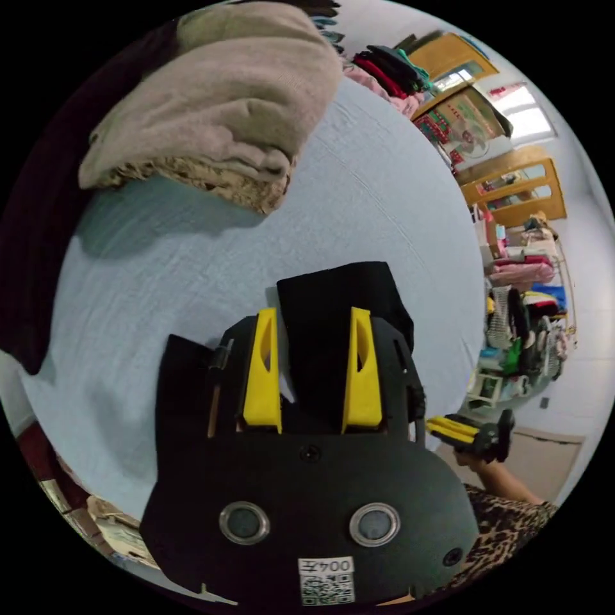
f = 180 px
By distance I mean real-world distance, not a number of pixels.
pixel (264, 296) to pixel (225, 183) straight line: 14.1 cm
pixel (415, 218) camera depth: 34.8 cm
depth reading for pixel (404, 198): 33.5 cm
farther target (pixel (408, 452), pixel (195, 310)): pixel (195, 310)
pixel (415, 218) ↔ pixel (404, 198) distance: 5.3 cm
Distance (pixel (195, 310), pixel (408, 452)): 22.2 cm
estimated depth of pixel (442, 316): 39.0 cm
